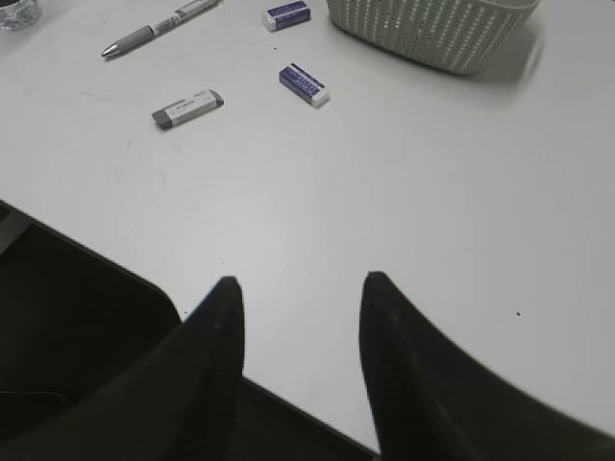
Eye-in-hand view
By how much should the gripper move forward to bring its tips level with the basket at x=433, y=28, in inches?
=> 14.2 in.
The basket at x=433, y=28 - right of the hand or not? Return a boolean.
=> True
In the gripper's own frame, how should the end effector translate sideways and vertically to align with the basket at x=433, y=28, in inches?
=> Right by 4.9 in and up by 1.9 in.
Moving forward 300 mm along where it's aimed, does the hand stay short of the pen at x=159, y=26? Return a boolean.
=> True
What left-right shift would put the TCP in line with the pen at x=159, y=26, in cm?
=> Left by 13.6 cm.
